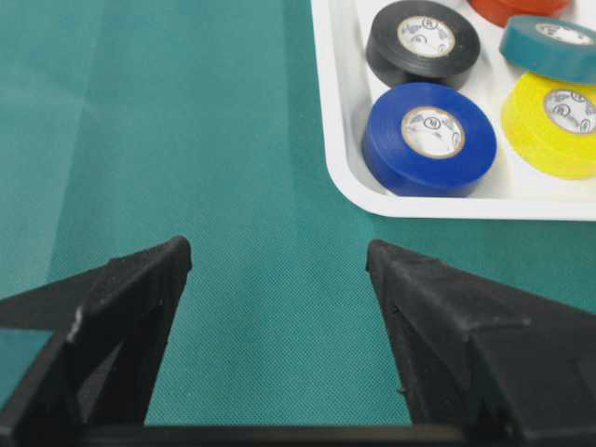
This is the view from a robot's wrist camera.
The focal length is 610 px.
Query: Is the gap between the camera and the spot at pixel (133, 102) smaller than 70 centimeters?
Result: Yes
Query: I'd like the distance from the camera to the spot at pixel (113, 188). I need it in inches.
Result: Its depth is about 12.8 inches.
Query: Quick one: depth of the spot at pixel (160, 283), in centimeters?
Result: About 12.8 centimeters.
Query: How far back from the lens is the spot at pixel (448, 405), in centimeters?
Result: Somewhere near 11.6 centimeters.
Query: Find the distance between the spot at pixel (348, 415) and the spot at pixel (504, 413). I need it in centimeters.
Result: It comes to 20.6 centimeters.
